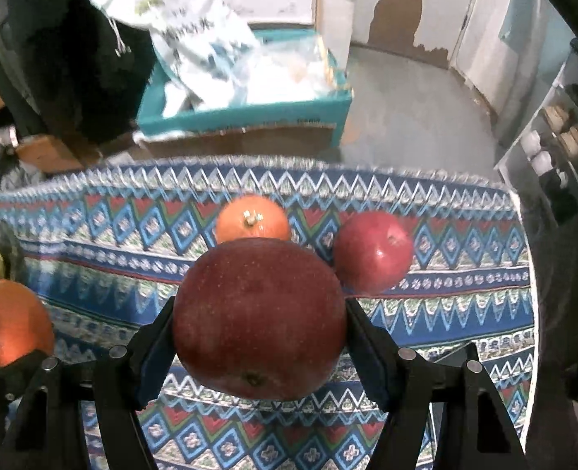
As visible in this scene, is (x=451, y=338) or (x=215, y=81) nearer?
(x=451, y=338)

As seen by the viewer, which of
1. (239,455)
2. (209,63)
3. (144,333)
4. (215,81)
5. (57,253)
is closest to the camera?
(144,333)

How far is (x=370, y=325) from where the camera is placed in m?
0.091

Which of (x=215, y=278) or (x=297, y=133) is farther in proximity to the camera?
(x=297, y=133)

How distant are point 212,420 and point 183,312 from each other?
16.7 centimetres

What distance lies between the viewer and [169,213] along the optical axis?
0.244m

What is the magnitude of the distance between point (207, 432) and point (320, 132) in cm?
44.4

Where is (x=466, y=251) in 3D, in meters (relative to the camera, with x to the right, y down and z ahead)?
(0.206, 0.018, 0.242)

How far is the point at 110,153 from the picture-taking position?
2.067 feet

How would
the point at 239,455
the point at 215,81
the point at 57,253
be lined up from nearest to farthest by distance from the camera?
the point at 239,455 → the point at 57,253 → the point at 215,81

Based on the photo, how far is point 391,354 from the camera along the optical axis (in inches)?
2.99

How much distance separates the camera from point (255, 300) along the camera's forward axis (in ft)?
0.255

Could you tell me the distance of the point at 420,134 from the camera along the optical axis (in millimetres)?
845

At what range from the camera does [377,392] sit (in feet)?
0.227

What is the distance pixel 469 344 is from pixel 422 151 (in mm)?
789

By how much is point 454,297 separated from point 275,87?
391 millimetres

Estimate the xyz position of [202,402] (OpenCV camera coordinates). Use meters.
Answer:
(-0.074, 0.150, 0.183)

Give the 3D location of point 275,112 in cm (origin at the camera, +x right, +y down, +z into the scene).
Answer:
(-1.7, -18.6, 35.8)

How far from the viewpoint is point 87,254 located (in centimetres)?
21.3

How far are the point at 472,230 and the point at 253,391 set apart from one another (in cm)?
29.1

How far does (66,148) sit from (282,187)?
2.718 feet

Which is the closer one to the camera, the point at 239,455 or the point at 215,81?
the point at 239,455

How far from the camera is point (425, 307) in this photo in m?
0.227
